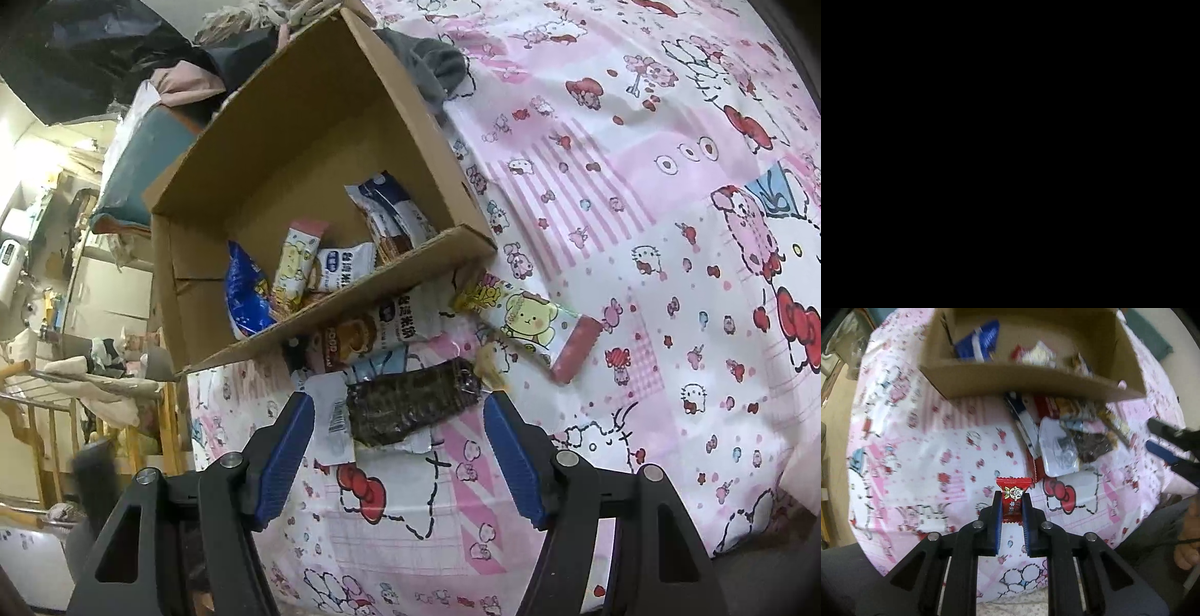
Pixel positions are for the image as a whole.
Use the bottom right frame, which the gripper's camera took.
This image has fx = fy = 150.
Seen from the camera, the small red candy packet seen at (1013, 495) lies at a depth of 11.0 cm.
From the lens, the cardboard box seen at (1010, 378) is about 12.6 cm away.
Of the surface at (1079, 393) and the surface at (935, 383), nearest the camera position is the surface at (935, 383).
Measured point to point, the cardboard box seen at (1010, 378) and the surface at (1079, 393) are 9.6 cm apart.
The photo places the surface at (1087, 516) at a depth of 17.0 cm.
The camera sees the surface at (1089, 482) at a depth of 18.2 cm.
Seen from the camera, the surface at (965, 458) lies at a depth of 16.0 cm.
